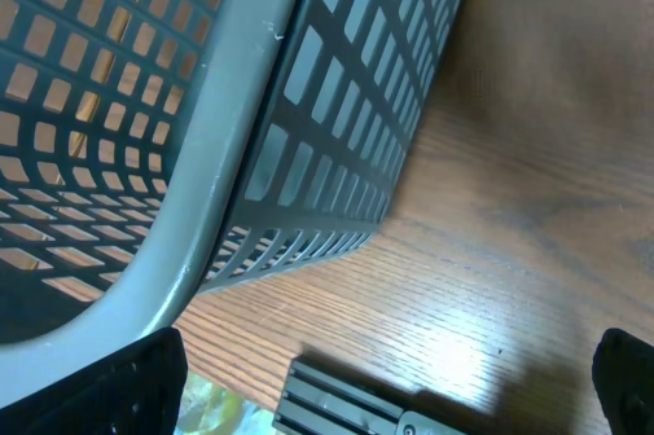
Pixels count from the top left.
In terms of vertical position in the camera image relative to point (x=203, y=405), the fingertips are further up.
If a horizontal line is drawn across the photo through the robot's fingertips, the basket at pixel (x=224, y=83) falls above it.
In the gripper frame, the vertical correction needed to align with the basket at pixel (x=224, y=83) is 0.053 m up.
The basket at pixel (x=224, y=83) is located 0.075 m from the end effector's fingertips.
